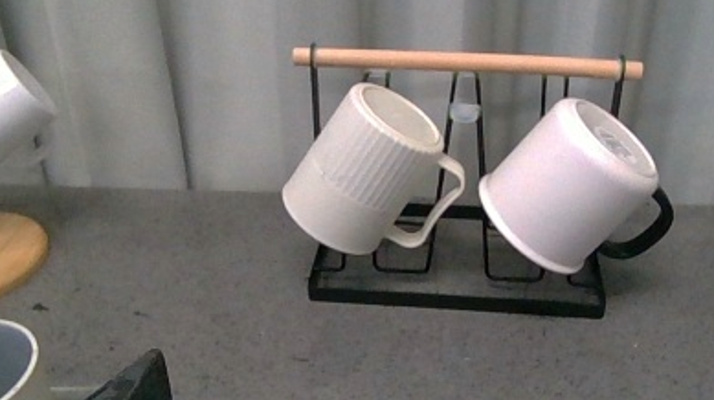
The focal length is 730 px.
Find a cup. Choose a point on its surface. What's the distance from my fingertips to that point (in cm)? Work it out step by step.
Where the fingertips would meet: at (453, 369), depth ≈ 10.0 cm
Cup: at (347, 195), depth ≈ 48.9 cm
Forward = object depth - fingertip depth = 48.9 - 10.0 = 38.9 cm
Right of the fingertips ≈ -4.0 cm
Down from the fingertips ≈ -2.9 cm
Total distance = sqrt(forward^2 + right^2 + down^2) = sqrt(38.9^2 + (-4.0)^2 + (-2.9)^2) = 39.2 cm
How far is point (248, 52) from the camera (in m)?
0.636
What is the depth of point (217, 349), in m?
0.513
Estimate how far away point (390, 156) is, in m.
0.475
